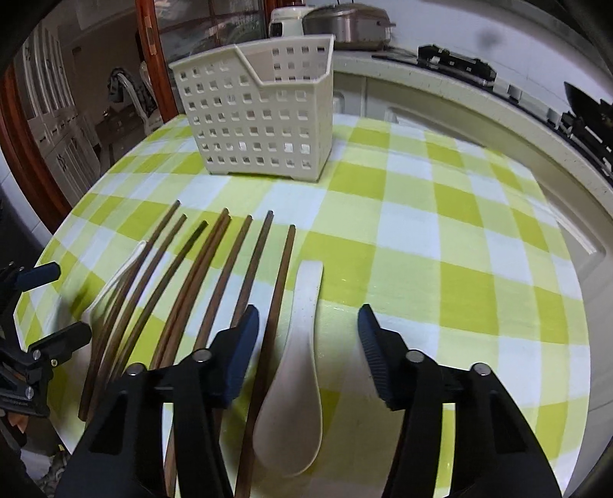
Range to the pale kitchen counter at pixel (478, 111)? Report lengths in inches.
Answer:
~11.1 inches
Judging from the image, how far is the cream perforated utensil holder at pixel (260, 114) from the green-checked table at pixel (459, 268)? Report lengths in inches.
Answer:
~8.6 inches
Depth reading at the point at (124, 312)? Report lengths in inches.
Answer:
~6.1 inches
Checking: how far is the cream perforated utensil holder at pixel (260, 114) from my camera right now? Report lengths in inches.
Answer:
~7.3 inches
